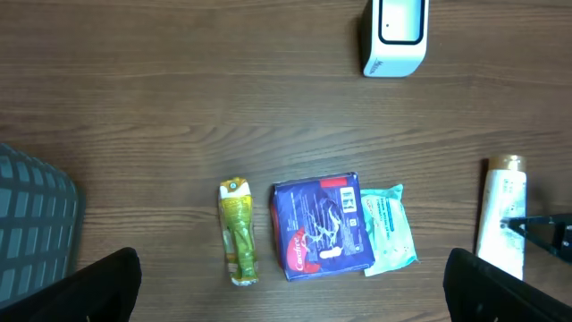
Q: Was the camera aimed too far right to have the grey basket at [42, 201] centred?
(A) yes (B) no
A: A
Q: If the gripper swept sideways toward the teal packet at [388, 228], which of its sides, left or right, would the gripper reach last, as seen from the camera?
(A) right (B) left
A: A
